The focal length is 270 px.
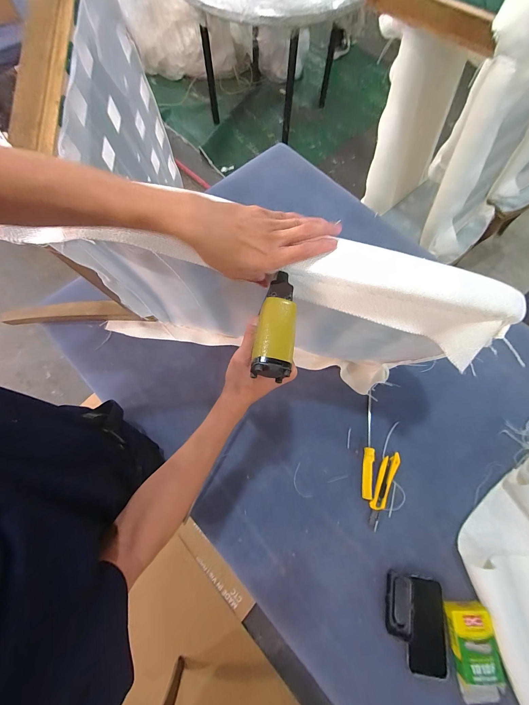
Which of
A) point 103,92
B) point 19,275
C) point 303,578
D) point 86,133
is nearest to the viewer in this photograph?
point 86,133

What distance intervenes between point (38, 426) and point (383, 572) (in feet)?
2.321

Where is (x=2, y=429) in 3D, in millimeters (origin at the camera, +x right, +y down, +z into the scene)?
(-224, 66, 230)

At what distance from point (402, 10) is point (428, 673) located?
63.00 inches

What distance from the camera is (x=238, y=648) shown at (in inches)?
43.61

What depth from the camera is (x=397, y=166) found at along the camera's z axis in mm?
1146

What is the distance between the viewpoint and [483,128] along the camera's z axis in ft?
2.601

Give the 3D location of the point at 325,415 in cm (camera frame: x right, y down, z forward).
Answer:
(15.4, 16.0, 68.1)

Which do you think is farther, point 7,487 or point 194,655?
point 194,655

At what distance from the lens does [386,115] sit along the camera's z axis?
100.4 cm

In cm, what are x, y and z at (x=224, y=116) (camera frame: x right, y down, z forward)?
(-31.3, -185.1, 210.7)

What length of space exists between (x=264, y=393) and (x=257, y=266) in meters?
0.168

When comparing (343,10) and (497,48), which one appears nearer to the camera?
(497,48)

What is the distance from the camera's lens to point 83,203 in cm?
25.0

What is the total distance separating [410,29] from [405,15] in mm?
57

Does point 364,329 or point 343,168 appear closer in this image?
point 364,329

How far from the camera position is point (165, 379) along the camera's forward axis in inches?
28.07

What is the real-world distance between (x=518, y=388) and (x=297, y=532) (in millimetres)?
679

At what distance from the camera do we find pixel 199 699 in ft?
3.375

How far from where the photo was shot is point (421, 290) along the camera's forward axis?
13.41 inches

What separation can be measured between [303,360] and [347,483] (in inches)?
12.55

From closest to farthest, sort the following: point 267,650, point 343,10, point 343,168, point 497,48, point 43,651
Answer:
1. point 43,651
2. point 497,48
3. point 267,650
4. point 343,10
5. point 343,168

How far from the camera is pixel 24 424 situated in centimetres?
26.0
